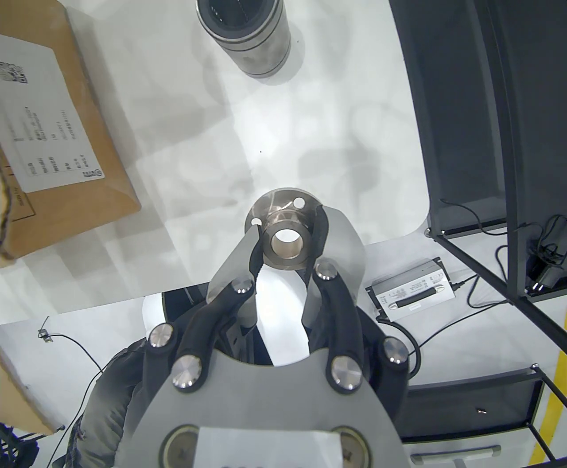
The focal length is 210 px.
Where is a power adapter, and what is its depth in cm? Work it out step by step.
Position in the image: (411, 289)
Edges: (378, 304), (448, 276)
Apparent size = √((448 - 378)² + (304 - 276)²) = 75 px
True size ≈ 25.9 cm
Depth = focal length · true size / apparent size = 210 · 25.9 / 75 = 72.5 cm
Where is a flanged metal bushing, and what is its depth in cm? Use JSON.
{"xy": [284, 202], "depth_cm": 12.7}
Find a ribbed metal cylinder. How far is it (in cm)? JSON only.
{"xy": [249, 36], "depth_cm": 11.8}
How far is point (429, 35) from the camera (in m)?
0.546
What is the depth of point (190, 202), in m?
0.240
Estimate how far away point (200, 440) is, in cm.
4.5
